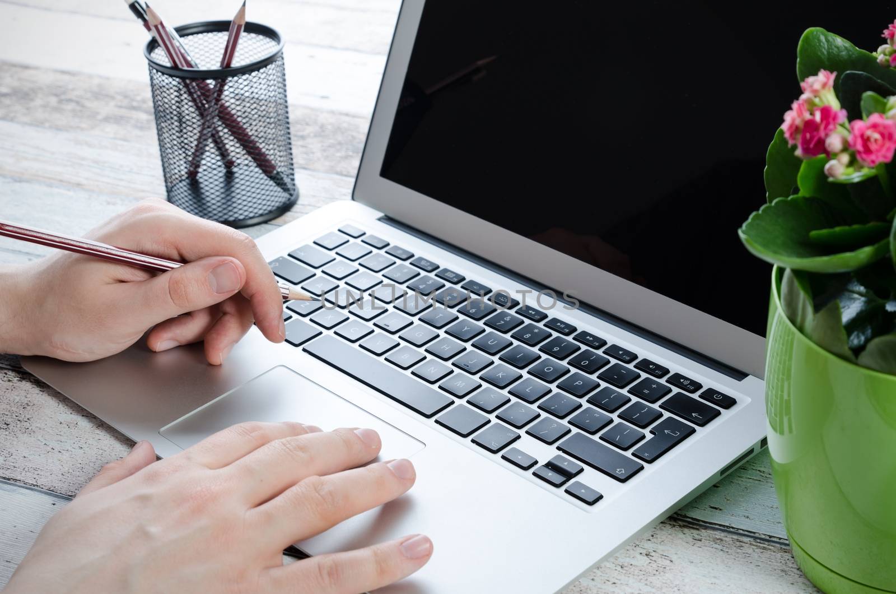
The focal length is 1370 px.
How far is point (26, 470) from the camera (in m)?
0.65
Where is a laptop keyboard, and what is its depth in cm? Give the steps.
Location: (488, 362)
Edge pixels: (273, 268), (677, 444)
Apparent span = sqrt((677 - 273)^2 + (444 - 268)^2) = 441 px
Physical span: about 22.3 cm
Depth = focal length * physical span / apparent span = 1370 * 22.3 / 441 = 69.3 cm
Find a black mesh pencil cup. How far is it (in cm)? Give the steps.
Location: (225, 125)
Edge pixels: (209, 22), (241, 225)
Apparent span = sqrt((241 - 209)^2 + (225 - 22)^2) = 206 px
Physical span: about 12.9 cm
Depth = focal length * physical span / apparent span = 1370 * 12.9 / 206 = 85.8 cm
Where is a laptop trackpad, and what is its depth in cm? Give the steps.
Location: (286, 405)
Edge pixels: (162, 427), (424, 445)
Apparent span = sqrt((424 - 162)^2 + (445 - 427)^2) = 263 px
Physical span: about 12.9 cm
Depth = focal length * physical span / apparent span = 1370 * 12.9 / 263 = 67.2 cm
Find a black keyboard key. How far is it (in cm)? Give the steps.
Location: (379, 375)
Edge pixels: (309, 343), (443, 407)
Apparent span = sqrt((443 - 309)^2 + (407 - 343)^2) = 148 px
Physical span: about 7.5 cm
Depth = focal length * physical span / apparent span = 1370 * 7.5 / 148 = 69.4 cm
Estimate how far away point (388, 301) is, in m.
0.75
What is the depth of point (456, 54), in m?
0.79
